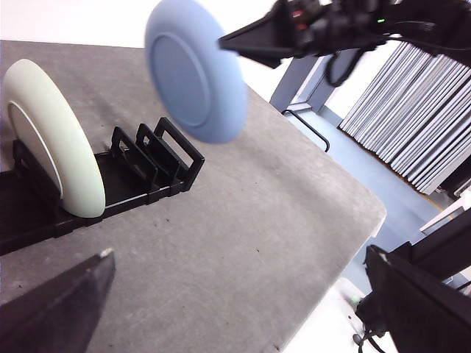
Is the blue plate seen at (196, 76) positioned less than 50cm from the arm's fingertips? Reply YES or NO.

YES

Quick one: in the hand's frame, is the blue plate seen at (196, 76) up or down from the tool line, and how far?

4.3cm up

